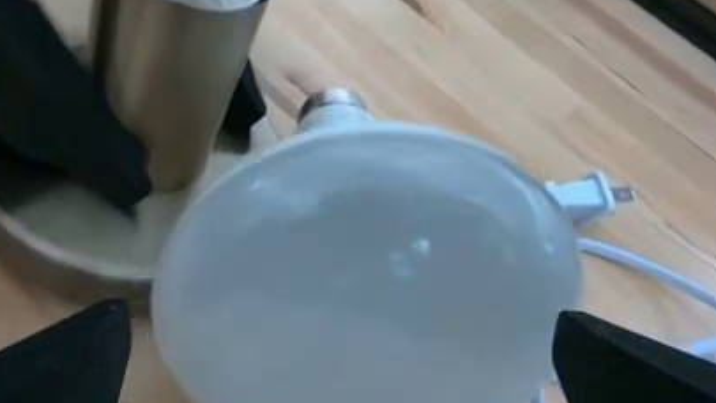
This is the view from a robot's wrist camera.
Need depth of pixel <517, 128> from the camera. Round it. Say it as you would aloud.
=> thirty centimetres
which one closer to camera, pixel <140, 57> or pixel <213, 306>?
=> pixel <213, 306>
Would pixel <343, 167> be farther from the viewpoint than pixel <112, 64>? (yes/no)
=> no
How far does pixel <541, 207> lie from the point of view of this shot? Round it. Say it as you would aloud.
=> twelve centimetres
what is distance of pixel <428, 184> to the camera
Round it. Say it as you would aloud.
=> eleven centimetres
